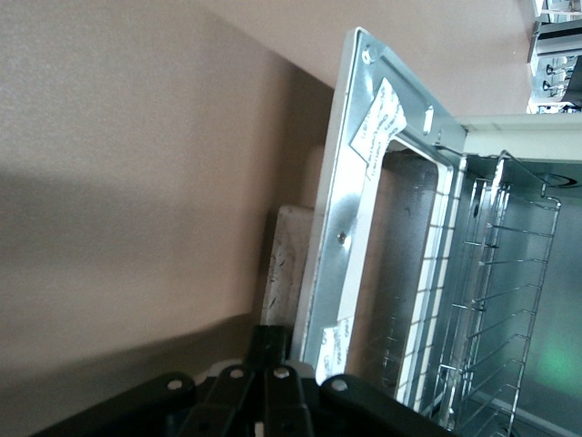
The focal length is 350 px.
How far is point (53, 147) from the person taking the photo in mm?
108

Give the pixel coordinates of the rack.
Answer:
(500, 299)

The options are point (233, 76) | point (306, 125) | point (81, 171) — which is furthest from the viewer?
point (306, 125)

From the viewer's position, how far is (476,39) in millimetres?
374

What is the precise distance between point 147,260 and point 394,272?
185 mm

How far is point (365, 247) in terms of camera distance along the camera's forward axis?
0.534 ft

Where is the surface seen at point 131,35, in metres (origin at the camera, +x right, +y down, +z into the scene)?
(-0.056, -0.064, 0.120)

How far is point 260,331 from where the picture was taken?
0.14m

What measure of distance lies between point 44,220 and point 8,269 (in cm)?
1.7

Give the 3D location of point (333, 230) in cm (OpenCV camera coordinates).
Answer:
(1.5, 0.5, 14.2)

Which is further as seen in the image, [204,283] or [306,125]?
[306,125]

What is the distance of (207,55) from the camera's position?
143 mm

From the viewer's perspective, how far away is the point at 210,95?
146 mm

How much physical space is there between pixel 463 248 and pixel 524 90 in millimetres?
443

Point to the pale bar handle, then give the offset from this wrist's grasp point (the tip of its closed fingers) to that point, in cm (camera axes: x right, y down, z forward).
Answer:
[284, 263], offset (0.5, -3.2, 1.1)

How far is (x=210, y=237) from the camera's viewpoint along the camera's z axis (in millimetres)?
157

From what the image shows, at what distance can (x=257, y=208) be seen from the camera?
0.577 ft

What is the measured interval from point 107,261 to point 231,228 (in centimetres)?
5.6

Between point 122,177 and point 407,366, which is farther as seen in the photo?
point 407,366
